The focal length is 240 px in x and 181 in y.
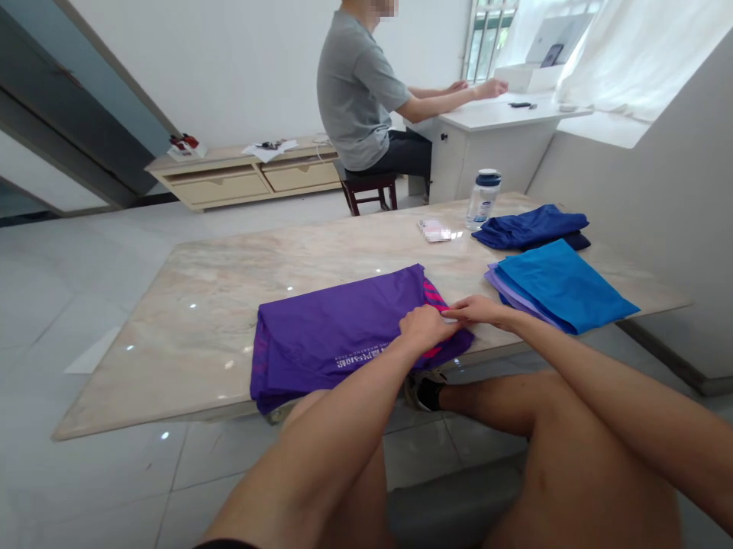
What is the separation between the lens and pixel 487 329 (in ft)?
1.56

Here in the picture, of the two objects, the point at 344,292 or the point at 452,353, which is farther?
the point at 344,292

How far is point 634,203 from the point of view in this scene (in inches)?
25.12

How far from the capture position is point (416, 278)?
1.927ft

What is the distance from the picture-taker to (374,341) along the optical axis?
51.4cm

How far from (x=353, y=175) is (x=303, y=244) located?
698 millimetres

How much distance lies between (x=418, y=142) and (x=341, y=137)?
0.40 meters

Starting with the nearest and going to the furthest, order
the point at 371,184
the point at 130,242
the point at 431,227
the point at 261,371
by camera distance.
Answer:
1. the point at 261,371
2. the point at 431,227
3. the point at 371,184
4. the point at 130,242

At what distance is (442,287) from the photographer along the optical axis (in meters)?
0.59

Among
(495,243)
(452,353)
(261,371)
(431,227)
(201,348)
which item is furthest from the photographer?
(431,227)

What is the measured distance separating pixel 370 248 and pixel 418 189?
123.3cm

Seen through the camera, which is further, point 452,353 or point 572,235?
point 572,235

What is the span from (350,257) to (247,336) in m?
0.38

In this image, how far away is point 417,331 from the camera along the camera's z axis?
15.01 inches

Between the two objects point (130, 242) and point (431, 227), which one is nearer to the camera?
point (431, 227)

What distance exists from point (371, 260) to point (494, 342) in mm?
427

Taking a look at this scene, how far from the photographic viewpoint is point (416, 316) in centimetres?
43.4

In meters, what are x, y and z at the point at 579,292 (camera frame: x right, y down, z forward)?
(0.428, 0.049, 0.430)

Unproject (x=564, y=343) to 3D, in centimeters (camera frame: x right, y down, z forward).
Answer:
(25.9, 12.1, 28.3)

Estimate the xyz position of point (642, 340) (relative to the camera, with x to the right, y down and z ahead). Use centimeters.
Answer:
(101.0, 32.3, 75.9)

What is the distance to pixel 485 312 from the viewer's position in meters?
0.39

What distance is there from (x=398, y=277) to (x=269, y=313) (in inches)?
13.39

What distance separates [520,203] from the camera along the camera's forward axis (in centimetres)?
89.8
